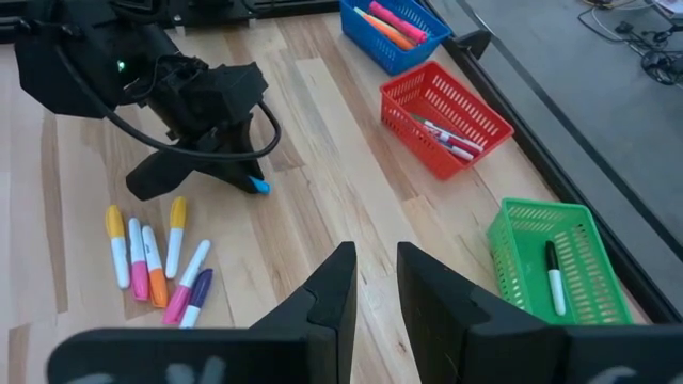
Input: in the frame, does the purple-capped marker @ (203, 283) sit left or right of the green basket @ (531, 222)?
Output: left
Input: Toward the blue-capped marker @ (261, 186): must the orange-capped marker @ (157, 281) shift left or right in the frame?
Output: right
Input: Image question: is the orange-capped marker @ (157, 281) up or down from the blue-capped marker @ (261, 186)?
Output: down
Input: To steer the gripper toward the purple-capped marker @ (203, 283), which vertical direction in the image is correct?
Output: down
